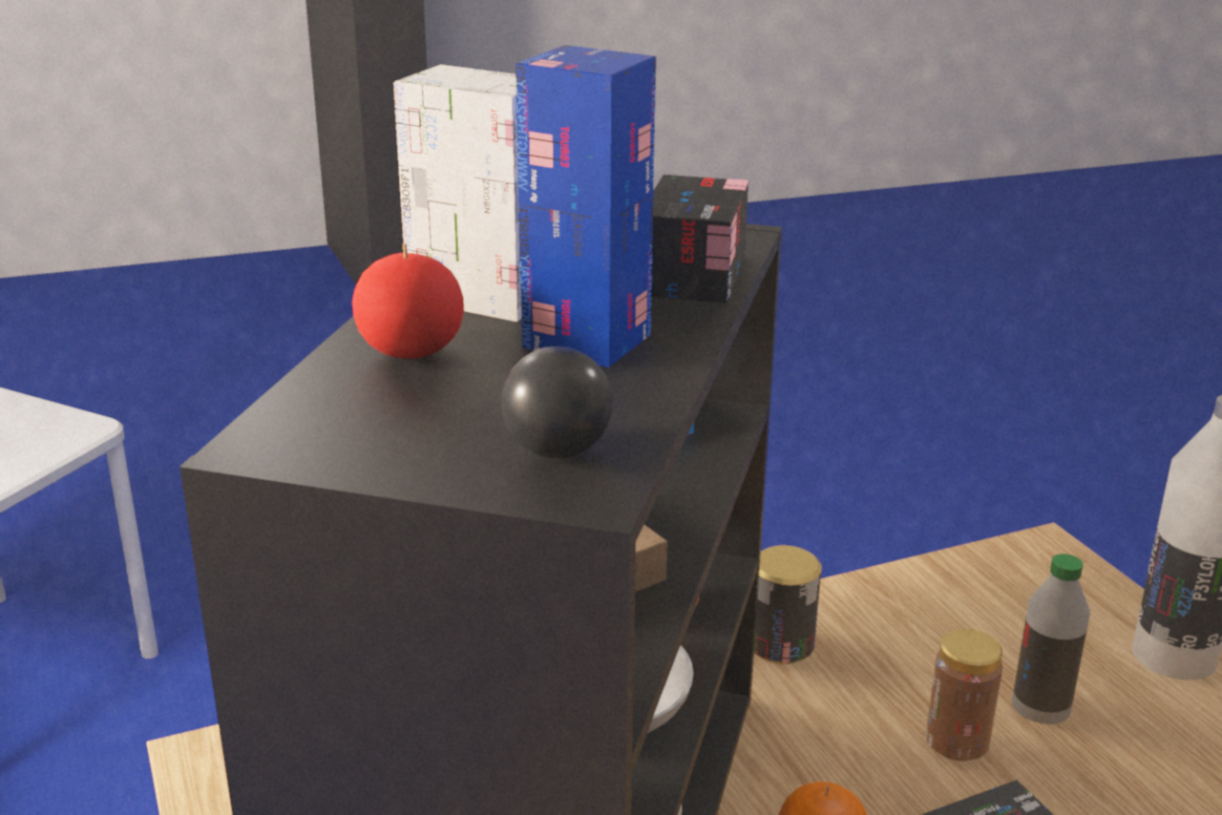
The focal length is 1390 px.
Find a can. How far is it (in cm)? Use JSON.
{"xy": [787, 604], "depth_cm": 146.4}
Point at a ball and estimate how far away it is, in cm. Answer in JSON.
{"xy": [557, 402], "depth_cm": 79.7}
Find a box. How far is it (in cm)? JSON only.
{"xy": [463, 180], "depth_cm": 99.5}
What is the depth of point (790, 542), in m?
2.854
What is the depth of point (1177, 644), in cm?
146.9
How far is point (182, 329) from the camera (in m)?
3.815
